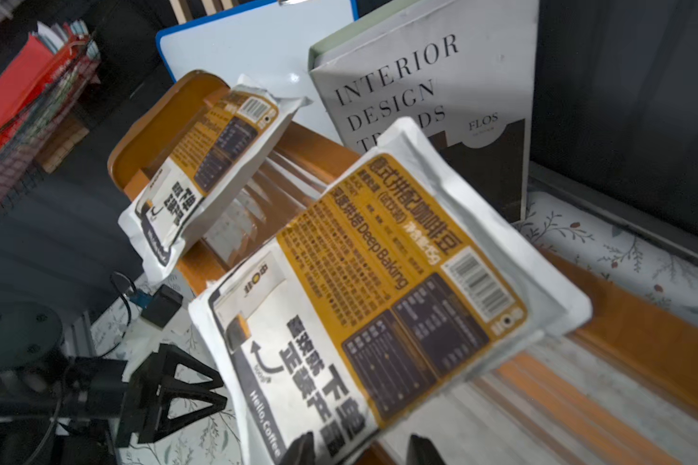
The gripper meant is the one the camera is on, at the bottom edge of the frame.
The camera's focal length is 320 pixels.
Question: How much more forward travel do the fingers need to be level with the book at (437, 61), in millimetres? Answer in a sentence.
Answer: Along where the gripper points, the separation between its tips and the book at (437, 61) is 230 mm.

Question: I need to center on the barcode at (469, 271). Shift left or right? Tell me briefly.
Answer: The barcode at (469, 271) lies to the gripper's right.

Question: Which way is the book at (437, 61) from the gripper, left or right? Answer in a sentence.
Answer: From the hand's current position, the book at (437, 61) is to the right.

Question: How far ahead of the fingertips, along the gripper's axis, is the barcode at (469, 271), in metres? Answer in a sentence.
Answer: Ignoring sideways offset, the barcode at (469, 271) is ahead of the fingertips along the tool axis by 0.021 m.

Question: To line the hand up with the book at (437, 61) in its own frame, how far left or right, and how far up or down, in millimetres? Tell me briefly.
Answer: Shift 54 mm right and 115 mm up.

